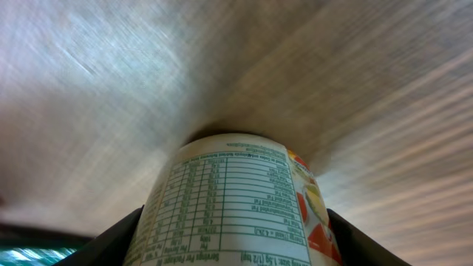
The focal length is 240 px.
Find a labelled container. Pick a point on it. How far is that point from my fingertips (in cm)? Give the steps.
Where the fingertips would meet: pixel (233, 220), depth ≈ 9.5 cm
Labelled container: pixel (235, 210), depth ≈ 6.1 cm
Ahead = object depth - fingertip depth = 6.1 - 9.5 = -3.4 cm
Right of the fingertips ≈ 0.0 cm
Down from the fingertips ≈ -1.5 cm
Distance = √(ahead² + right² + down²) = √((-3.4)² + 0.0² + (-1.5)²) = 3.7 cm
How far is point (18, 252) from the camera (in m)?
0.170
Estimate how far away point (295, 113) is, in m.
0.082
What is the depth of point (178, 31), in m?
0.068
